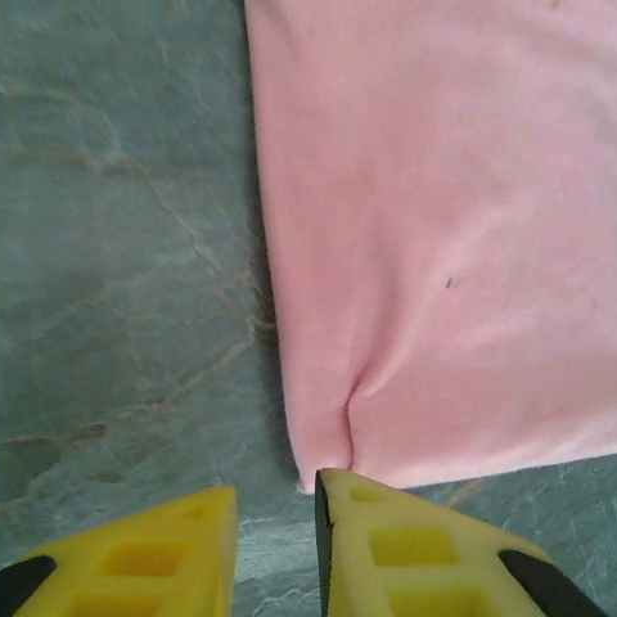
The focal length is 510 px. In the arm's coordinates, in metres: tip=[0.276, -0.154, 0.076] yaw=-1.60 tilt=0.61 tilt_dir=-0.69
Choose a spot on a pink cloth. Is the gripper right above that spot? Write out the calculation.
Pink cloth: at (473, 161)
Going straight down, the gripper lands at: (192, 426)
Gap right in the image ≈ 0.104 m
Gap up in the image ≈ 0.090 m
Image right, in the arm's axes = (cos(yaw), sin(yaw)) = (cos(-1.60), sin(-1.60)) = (-0.029, -1.000)
Image up, in the arm's axes = (-sin(yaw), cos(yaw)) = (1.000, -0.029)
Move = gap right * image right + gap up * image up = 0.104 * (-0.029, -1.000) + 0.090 * (1.000, -0.029) = (0.087, -0.107) m
Target = tip + move = (0.276, -0.154) + (0.087, -0.107) = (0.363, -0.261) m
Length of the move = sqrt(0.087^2 + (-0.107)^2) = 0.138 m
Lined up (within 0.02 m)? 0.138 >= 0.02, so no
